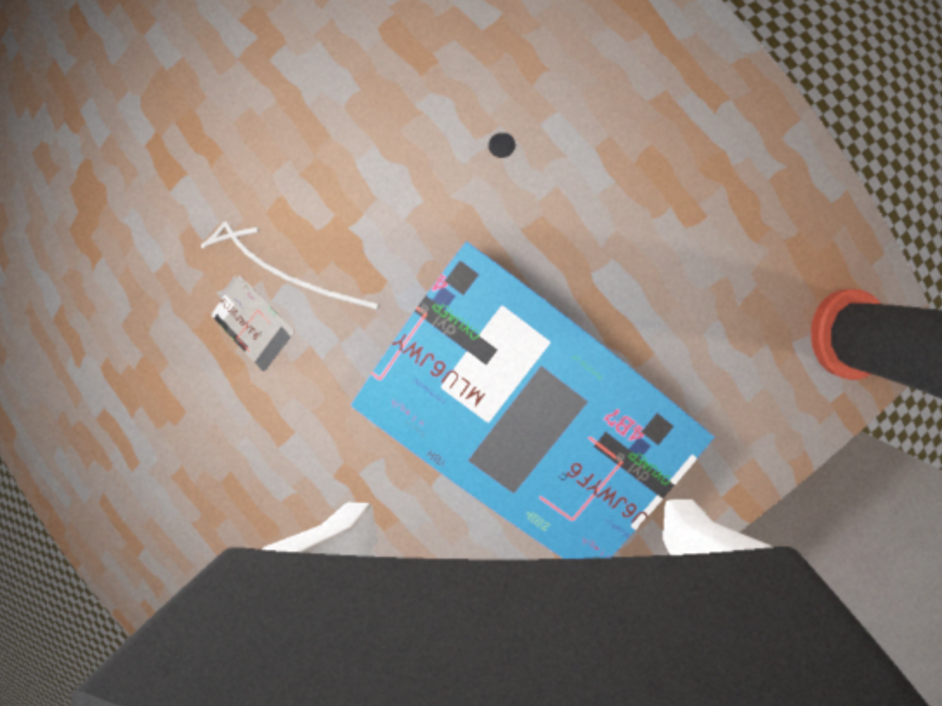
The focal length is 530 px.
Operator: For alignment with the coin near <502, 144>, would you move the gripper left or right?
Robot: With the gripper as reference, the coin near <502, 144> sits to the left.
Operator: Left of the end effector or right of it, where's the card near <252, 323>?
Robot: With respect to the fingers, the card near <252, 323> is located on the left.
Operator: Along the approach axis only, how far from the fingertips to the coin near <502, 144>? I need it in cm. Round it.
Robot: In the pointing direction, the distance still to close between the jaws and the coin near <502, 144> is 33 cm.
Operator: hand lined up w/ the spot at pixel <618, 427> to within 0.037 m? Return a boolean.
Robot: False
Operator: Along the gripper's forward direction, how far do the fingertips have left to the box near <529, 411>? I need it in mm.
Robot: The fingertips would draw level with the box near <529, 411> after a forward move of 269 mm.
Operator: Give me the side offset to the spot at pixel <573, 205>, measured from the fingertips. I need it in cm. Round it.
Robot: The side-to-side move that centers the gripper on the spot at pixel <573, 205> is 3 cm to the right.
